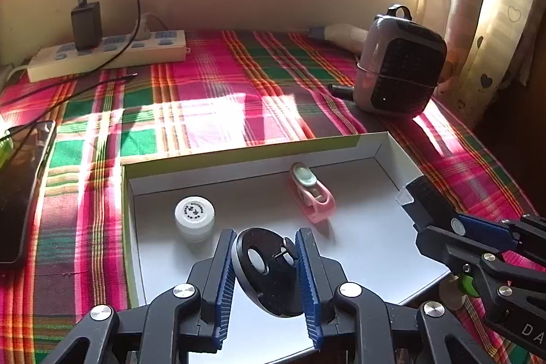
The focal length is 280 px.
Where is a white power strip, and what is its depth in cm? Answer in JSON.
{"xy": [107, 53], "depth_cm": 32.3}
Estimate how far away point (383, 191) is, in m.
0.249
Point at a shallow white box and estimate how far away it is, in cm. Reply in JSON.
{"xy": [401, 157], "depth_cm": 24.6}
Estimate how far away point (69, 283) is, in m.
0.143
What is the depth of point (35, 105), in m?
0.259
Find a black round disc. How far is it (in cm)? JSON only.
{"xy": [265, 276], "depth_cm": 9.8}
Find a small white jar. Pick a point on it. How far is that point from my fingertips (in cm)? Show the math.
Where the fingertips would meet: at (265, 239), depth ≈ 13.1 cm
Small white jar: at (194, 215), depth ≈ 17.8 cm
Forward = object depth − fingertip depth = 17.8 − 13.1 = 4.7 cm
Right of the fingertips ≈ -4.7 cm
Down from the fingertips ≈ -0.2 cm
Total distance = √(forward² + right² + down²) = √(4.7² + (-4.7)² + (-0.2)²) = 6.6 cm
